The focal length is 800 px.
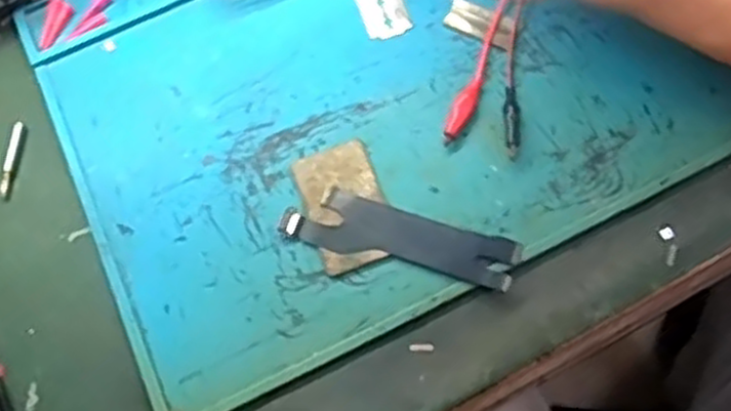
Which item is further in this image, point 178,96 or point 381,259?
point 178,96

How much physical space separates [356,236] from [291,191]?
39 millimetres

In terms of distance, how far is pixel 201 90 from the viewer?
410 millimetres

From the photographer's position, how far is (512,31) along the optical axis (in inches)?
15.82

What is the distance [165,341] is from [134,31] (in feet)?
0.55

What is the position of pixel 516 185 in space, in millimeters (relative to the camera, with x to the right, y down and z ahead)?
(71, -10, 378)

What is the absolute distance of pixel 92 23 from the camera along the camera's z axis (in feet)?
1.40

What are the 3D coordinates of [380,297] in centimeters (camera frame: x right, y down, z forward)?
(0.7, 4.1, 36.5)

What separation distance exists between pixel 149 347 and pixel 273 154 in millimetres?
106

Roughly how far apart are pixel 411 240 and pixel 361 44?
0.362 feet

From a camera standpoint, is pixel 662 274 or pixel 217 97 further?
pixel 217 97

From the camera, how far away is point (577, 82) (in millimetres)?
391

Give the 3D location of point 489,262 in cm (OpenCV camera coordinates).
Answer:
(5.6, 2.6, 36.2)

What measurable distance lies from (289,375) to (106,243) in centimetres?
11.0

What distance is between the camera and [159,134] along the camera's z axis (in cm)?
40.5

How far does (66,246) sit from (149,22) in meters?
0.12

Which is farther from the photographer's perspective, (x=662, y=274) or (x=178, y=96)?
(x=178, y=96)

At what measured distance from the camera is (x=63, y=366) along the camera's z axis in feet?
1.23

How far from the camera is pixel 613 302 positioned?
355mm

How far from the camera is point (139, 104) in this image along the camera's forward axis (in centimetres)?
41.1

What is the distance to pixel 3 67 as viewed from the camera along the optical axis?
0.42 meters
